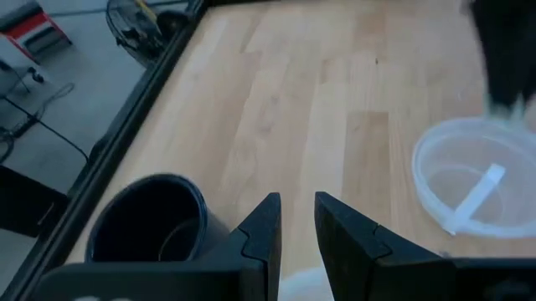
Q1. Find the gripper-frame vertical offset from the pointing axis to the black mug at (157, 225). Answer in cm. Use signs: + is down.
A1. 10.6

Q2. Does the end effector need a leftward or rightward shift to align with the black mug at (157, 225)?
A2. left

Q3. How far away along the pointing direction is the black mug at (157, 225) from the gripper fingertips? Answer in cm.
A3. 13.5

